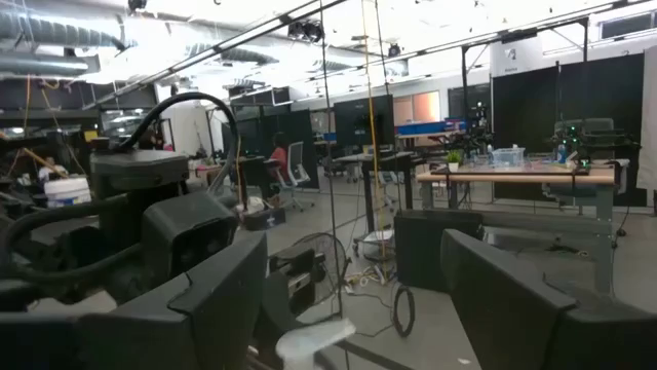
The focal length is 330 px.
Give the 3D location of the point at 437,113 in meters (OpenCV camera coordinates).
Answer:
(1.730, -1.132, 5.125)

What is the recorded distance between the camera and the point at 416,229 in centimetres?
247.5

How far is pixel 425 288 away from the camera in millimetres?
2517

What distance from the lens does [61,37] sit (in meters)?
3.842

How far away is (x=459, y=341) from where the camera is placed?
74.72 inches

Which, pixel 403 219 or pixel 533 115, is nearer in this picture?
pixel 403 219

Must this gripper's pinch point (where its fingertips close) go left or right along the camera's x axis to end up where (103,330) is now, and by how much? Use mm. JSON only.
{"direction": "left", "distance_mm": 36}

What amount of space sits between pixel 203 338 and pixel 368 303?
2522 mm

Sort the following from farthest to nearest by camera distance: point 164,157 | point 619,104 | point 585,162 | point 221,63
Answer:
1. point 221,63
2. point 619,104
3. point 585,162
4. point 164,157

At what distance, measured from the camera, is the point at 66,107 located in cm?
480.9

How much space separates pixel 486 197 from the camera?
4.177 meters

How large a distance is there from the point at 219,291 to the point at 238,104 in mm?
5596

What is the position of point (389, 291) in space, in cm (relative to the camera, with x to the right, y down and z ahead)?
(48.9, 79.7, 254.5)

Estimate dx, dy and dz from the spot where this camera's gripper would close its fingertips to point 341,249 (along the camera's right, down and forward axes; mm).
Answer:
(102, 426, 2280)

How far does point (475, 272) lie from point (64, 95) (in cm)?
622.1

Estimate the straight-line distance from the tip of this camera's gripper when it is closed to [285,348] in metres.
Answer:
0.097

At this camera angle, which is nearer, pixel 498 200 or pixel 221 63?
pixel 498 200

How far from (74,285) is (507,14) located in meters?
5.218

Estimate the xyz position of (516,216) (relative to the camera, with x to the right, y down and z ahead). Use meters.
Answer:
(1.377, 0.210, 2.383)

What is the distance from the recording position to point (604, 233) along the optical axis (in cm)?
207.6

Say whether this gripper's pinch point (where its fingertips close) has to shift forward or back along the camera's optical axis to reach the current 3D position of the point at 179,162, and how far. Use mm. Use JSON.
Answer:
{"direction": "forward", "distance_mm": 152}

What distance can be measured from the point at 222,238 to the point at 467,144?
9.795 feet

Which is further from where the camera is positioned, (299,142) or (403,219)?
(299,142)

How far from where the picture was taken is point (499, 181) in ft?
7.468

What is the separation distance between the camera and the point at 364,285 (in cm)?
270.7

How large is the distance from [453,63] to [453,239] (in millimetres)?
5397

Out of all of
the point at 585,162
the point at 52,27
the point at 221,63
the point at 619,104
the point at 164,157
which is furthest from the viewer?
the point at 221,63
